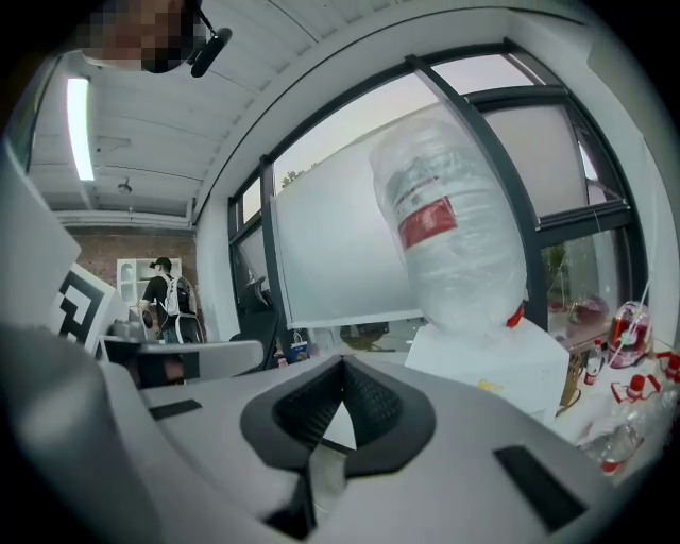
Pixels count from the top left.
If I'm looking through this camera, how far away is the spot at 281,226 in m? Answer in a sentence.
I'd estimate 1.38 m.
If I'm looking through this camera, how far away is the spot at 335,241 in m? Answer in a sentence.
I'd estimate 1.07 m.
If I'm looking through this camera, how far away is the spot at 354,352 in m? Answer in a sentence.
I'd estimate 1.08 m.
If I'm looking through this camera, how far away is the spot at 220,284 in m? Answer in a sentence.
I'd estimate 1.68 m.
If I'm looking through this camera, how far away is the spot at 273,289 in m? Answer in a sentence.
I'd estimate 1.34 m.
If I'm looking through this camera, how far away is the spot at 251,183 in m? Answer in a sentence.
I'd estimate 1.70 m.
